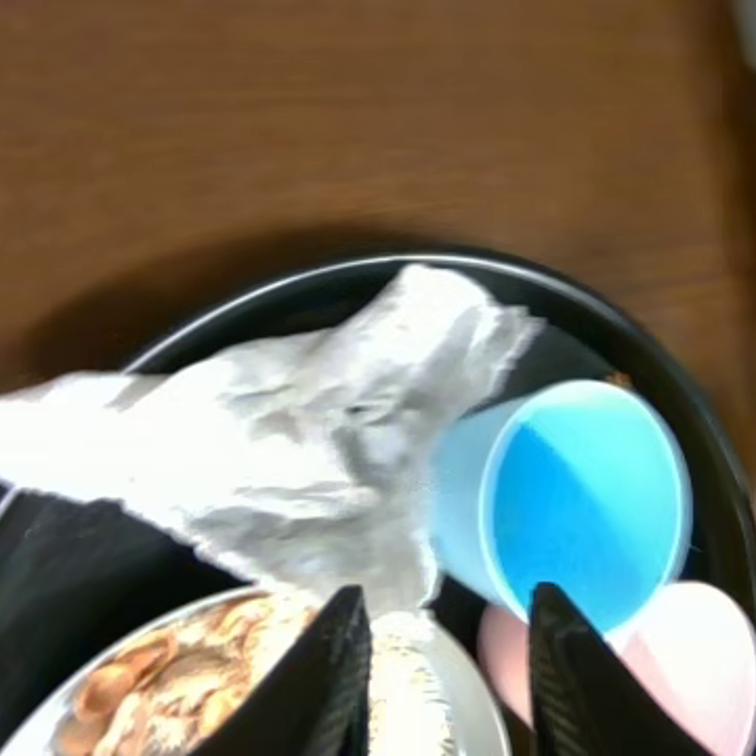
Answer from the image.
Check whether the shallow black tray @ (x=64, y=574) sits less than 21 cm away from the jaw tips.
yep

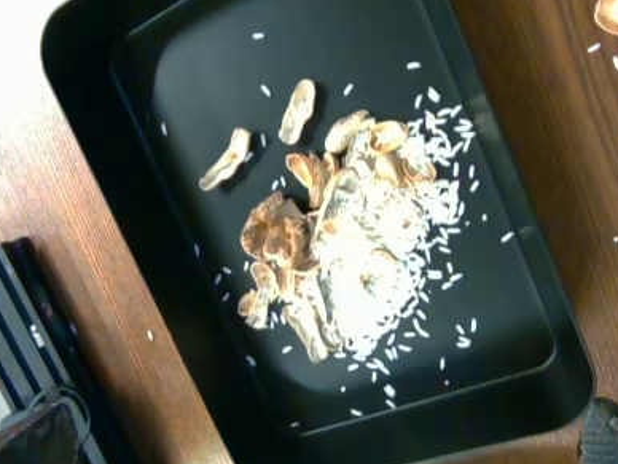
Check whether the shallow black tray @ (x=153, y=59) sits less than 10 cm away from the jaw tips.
nope

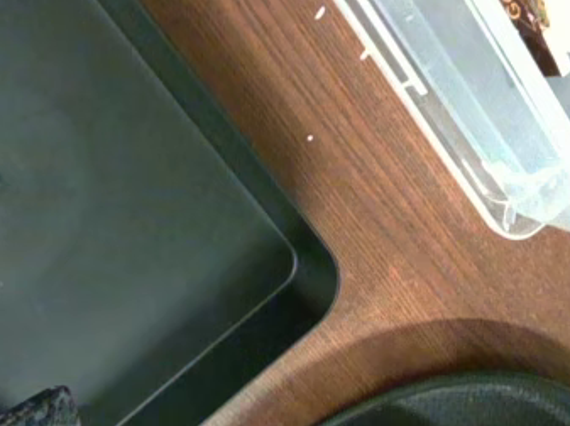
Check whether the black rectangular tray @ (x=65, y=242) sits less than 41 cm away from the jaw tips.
yep

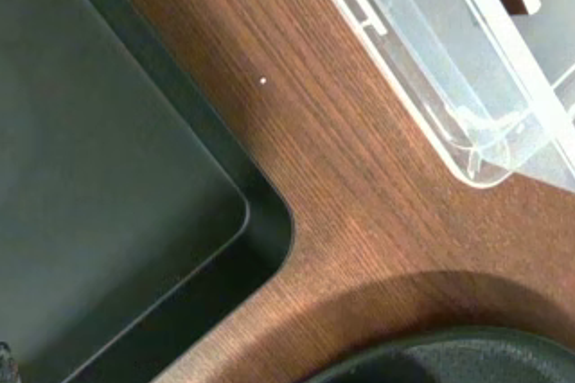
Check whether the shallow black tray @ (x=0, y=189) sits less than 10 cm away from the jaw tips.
nope

